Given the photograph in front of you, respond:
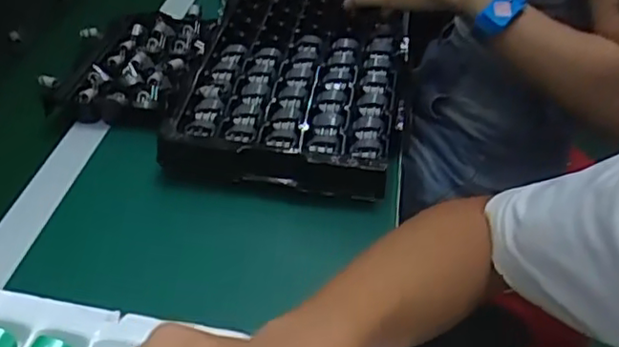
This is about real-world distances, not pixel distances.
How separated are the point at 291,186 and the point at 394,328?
0.189 metres

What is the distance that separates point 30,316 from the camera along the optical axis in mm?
432

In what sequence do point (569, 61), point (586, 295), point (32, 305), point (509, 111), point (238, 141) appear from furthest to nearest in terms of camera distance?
1. point (509, 111)
2. point (569, 61)
3. point (238, 141)
4. point (32, 305)
5. point (586, 295)

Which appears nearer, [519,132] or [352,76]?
[352,76]

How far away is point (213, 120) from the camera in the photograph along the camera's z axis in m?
0.574

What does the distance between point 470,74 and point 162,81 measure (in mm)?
380

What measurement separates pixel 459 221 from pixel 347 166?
11.0 cm

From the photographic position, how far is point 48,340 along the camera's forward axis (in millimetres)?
402

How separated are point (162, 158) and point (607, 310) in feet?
1.168

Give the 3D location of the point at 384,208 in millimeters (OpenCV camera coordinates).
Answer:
(62, 29, 532)

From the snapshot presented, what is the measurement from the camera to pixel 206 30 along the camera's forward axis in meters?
0.734

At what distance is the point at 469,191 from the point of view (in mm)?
812

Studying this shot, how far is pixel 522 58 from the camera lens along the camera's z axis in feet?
2.022

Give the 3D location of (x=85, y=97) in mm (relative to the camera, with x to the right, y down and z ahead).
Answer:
(-228, -77, 633)

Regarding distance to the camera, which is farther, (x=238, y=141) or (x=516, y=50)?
(x=516, y=50)

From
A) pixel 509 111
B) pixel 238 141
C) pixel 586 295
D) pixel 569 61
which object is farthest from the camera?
pixel 509 111

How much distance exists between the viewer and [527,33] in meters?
0.600

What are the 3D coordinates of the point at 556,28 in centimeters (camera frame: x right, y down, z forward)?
(22.6, -13.4, 60.0)

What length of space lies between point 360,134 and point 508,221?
0.163 metres

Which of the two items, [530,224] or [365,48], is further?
[365,48]

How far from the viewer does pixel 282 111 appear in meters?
0.583

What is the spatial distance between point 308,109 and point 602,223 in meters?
0.281

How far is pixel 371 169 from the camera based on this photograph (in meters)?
0.526
